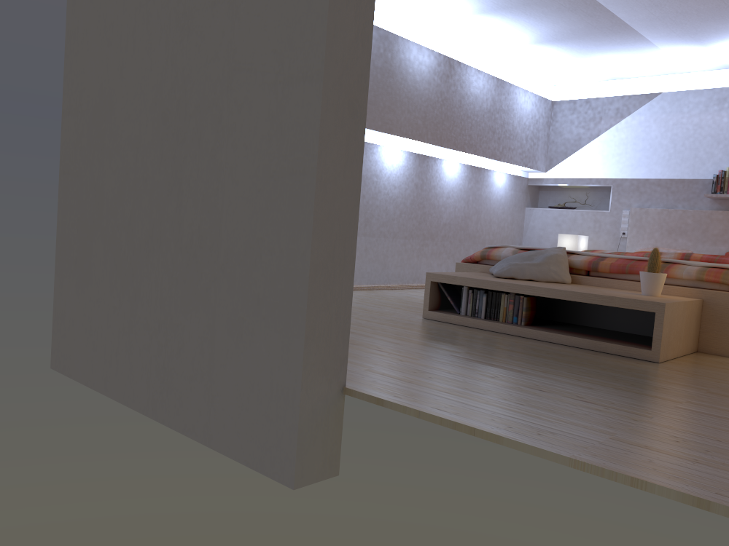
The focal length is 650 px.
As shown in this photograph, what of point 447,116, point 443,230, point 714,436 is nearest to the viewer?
point 714,436

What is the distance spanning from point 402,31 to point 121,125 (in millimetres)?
3222

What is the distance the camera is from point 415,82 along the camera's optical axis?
5697 mm

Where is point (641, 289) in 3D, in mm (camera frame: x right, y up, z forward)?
(1576, -93, 3679)

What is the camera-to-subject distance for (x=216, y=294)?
8.08 ft

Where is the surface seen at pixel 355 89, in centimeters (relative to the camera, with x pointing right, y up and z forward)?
(-3, 62, 218)

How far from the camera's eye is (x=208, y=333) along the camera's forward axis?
250cm

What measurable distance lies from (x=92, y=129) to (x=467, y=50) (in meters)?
4.09

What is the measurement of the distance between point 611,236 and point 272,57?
5735 mm

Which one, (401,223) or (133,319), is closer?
(133,319)

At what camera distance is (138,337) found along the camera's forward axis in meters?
2.86

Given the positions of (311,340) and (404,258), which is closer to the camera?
(311,340)

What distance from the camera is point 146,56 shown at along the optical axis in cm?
282

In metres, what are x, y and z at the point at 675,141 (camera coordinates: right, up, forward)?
(3.20, 1.35, 6.65)

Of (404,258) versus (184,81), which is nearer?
(184,81)

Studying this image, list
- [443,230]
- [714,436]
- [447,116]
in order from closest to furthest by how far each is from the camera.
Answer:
[714,436] < [447,116] < [443,230]

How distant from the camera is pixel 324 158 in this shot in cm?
211

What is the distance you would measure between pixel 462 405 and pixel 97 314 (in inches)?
75.1

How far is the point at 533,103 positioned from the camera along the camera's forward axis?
7.24m

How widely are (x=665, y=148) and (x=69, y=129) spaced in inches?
227

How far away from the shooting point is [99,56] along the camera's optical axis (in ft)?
10.2

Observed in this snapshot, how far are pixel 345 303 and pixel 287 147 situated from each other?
0.57m

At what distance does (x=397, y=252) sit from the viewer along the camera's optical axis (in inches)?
240
